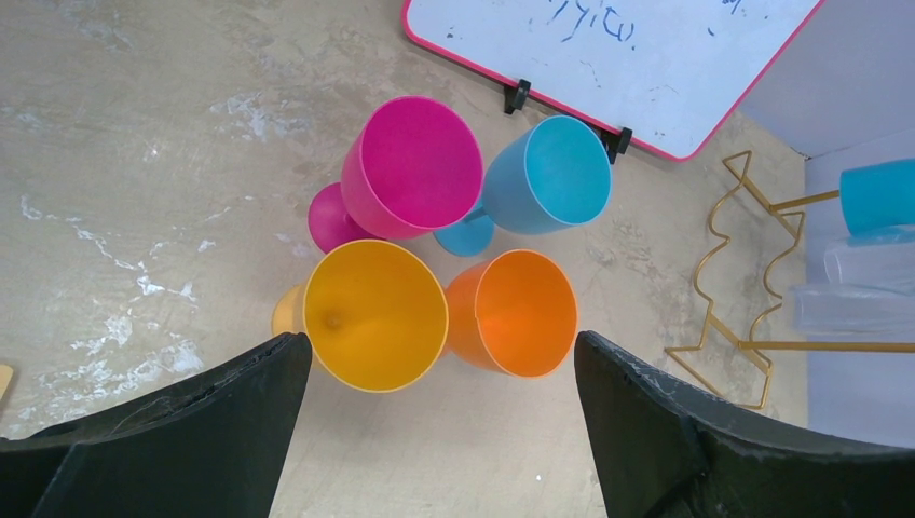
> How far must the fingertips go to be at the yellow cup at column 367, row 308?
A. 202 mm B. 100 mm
A
